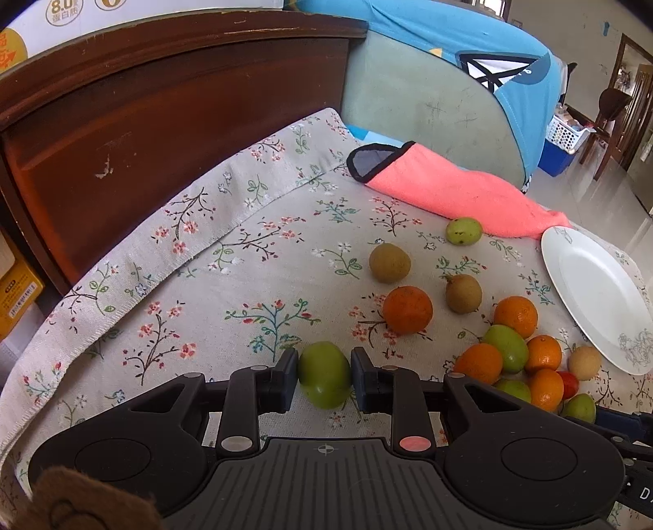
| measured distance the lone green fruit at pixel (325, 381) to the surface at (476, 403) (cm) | 6.9 |
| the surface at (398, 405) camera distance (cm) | 7.8 |
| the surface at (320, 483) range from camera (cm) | 4.9 |
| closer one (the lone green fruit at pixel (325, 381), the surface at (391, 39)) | lone green fruit at pixel (325, 381) |
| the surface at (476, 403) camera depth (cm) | 8.2 |
